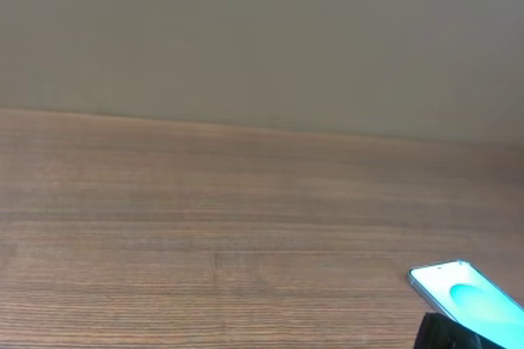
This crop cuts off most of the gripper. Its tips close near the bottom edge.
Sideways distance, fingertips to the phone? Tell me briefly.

21.1 cm right to line up with the phone.

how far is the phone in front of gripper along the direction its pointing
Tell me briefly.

Roughly 23.1 cm ahead of the tips.

